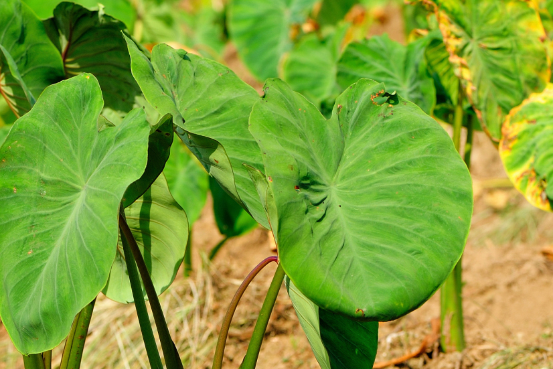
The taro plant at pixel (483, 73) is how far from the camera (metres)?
The estimated depth of the taro plant at pixel (483, 73) from the camera is 1.63 meters.
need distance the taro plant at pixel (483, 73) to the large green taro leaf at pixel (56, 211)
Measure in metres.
The taro plant at pixel (483, 73) and the large green taro leaf at pixel (56, 211) are 0.74 meters apart.
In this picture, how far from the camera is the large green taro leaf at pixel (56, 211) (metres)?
In this image, the depth of the large green taro leaf at pixel (56, 211) is roughly 1.13 meters.
